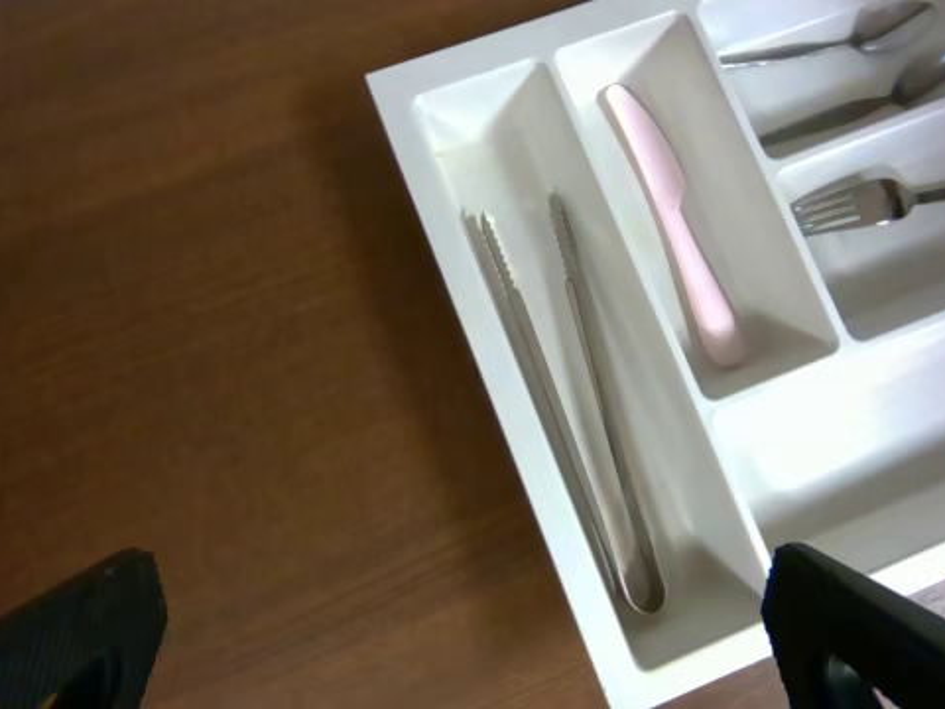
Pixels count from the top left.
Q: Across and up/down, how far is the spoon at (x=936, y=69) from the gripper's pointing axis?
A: Move the gripper 278 mm right and 59 mm up.
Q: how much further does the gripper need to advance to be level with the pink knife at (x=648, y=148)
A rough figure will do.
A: 316 mm more.
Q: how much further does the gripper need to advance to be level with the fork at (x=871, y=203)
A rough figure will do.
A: 294 mm more.
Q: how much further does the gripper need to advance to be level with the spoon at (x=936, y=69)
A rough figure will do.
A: 343 mm more.
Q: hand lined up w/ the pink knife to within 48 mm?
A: No.
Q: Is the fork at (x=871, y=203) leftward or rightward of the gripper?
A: Easy: right.
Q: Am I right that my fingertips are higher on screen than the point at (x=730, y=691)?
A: Yes.
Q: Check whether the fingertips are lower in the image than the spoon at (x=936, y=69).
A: Yes.
